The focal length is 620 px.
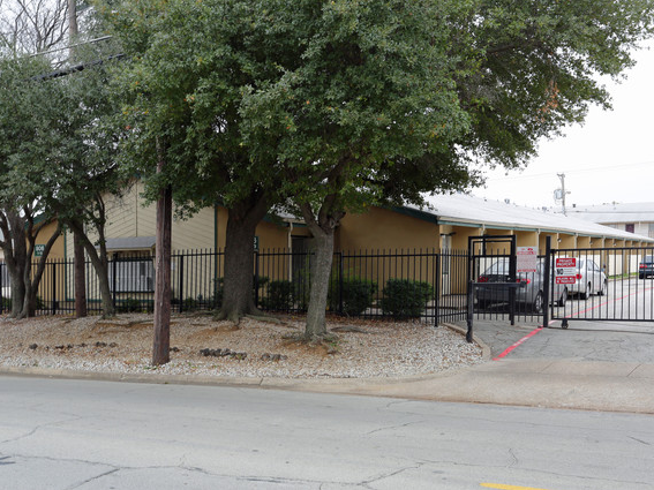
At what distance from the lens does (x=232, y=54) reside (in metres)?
9.62

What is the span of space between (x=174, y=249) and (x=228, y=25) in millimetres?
13989

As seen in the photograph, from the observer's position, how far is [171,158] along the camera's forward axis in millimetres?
11032

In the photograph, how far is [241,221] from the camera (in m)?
15.4

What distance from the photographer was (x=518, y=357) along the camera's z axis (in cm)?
1130

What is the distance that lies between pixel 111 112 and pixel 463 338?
8.81 m

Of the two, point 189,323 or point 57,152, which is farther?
point 189,323

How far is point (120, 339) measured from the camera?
13780 mm

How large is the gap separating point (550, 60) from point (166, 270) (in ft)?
28.3

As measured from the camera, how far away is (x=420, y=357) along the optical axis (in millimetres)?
11414

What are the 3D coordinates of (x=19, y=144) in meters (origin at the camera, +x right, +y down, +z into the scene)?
(-6.10, -1.99, 12.25)

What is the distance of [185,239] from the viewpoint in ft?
73.1

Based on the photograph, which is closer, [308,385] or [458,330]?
[308,385]

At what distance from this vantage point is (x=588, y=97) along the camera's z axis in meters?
13.0

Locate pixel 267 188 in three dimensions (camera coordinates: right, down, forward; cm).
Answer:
(-127, -120, 1310)

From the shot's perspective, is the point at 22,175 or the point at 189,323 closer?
the point at 22,175

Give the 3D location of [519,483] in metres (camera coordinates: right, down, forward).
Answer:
(1.56, 1.94, 5.02)

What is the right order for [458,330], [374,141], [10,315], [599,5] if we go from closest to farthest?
[374,141] < [599,5] < [458,330] < [10,315]

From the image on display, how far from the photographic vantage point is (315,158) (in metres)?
10.3

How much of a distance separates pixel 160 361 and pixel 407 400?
15.6ft

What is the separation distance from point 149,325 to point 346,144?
25.9ft

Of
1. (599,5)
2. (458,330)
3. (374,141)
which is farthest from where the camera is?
(458,330)

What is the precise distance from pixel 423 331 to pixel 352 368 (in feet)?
13.3
